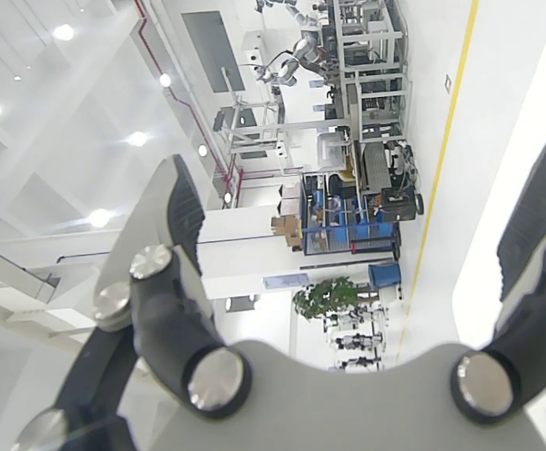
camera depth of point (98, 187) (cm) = 571
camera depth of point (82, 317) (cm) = 570
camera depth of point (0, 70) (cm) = 368
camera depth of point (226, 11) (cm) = 604
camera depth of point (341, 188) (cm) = 537
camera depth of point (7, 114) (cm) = 441
